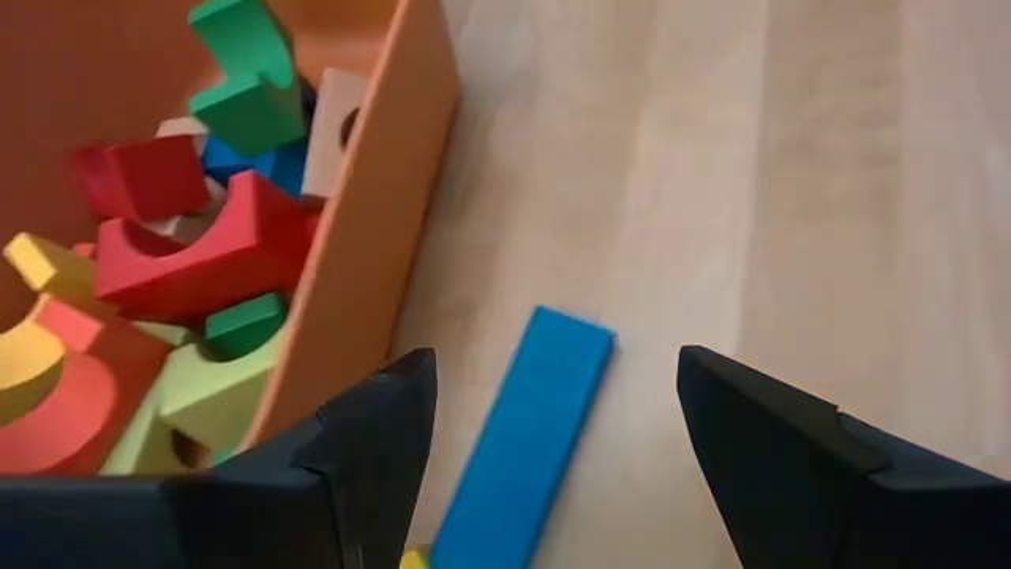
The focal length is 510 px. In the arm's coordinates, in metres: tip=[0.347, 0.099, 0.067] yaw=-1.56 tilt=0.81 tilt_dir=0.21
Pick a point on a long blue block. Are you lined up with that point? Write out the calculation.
Long blue block: at (529, 435)
Where the gripper would land if lowered vertically: (583, 428)
Gap right in the image: about -0.017 m
Gap up in the image: about -0.002 m
Image right, in the arm's axes = (cos(yaw), sin(yaw)) = (cos(-1.56), sin(-1.56)) = (0.011, -1.000)
Image up, in the arm's axes = (-sin(yaw), cos(yaw)) = (1.000, 0.011)
Move = gap right * image right + gap up * image up = -0.017 * (0.011, -1.000) + (-0.002) * (1.000, 0.011) = (-0.002, 0.017) m
Target = tip + move = (0.347, 0.099) + (-0.002, 0.017) = (0.345, 0.116) m
Length of the move = sqrt((-0.002)^2 + 0.017^2) = 0.017 m
Lined up (within 0.02 m)? 0.017 < 0.02, so yes
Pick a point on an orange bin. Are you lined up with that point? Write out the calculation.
Orange bin: at (364, 237)
Where the gripper would land if lowered vertically: (583, 428)
Gap right in the image: about -0.057 m
Gap up in the image: about 0.051 m
Image right, in the arm's axes = (cos(yaw), sin(yaw)) = (cos(-1.56), sin(-1.56)) = (0.011, -1.000)
Image up, in the arm's axes = (-sin(yaw), cos(yaw)) = (1.000, 0.011)
Move = gap right * image right + gap up * image up = -0.057 * (0.011, -1.000) + 0.051 * (1.000, 0.011) = (0.050, 0.058) m
Target = tip + move = (0.347, 0.099) + (0.050, 0.058) = (0.397, 0.157) m
Length of the move = sqrt(0.050^2 + 0.058^2) = 0.077 m
Lined up (within 0.02 m)? 0.077 >= 0.02, so no
